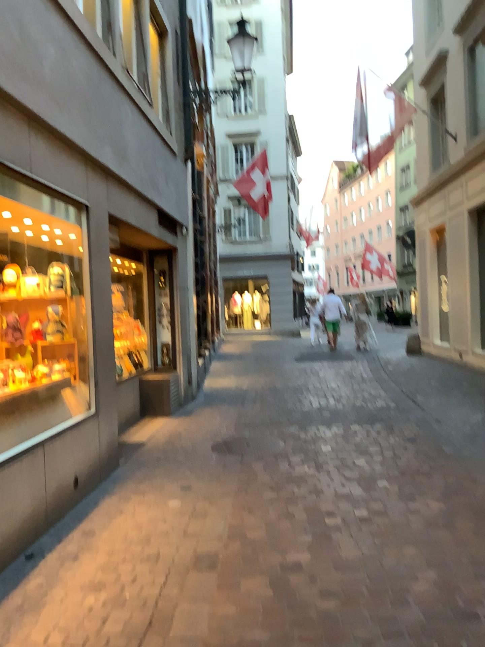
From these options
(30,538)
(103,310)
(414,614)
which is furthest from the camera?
(103,310)

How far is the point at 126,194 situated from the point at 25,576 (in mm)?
3267

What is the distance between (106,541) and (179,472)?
4.35ft

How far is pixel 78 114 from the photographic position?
3.88m

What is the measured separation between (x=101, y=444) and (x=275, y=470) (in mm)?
1416

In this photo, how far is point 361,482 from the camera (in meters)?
3.96

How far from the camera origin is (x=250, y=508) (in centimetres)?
356

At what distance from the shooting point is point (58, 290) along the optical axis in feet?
13.6

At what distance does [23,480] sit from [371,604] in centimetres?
195

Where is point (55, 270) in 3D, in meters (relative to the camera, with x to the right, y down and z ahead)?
(-1.42, -0.35, 4.12)

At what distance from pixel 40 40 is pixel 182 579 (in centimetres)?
332

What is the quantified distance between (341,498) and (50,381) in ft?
7.08

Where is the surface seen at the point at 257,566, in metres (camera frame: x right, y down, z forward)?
(0.08, 1.28, 2.76)

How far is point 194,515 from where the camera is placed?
348 centimetres

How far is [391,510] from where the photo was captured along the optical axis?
3.43 meters

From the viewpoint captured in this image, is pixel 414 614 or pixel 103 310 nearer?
pixel 414 614

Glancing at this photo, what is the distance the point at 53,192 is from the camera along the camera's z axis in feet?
12.5

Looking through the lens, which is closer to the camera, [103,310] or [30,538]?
[30,538]

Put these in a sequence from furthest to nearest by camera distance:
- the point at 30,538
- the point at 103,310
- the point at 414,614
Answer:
1. the point at 103,310
2. the point at 30,538
3. the point at 414,614

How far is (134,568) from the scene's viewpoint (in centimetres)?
275

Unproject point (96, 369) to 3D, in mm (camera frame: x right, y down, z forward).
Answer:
(-1170, 423, 4324)

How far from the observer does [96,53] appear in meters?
4.32
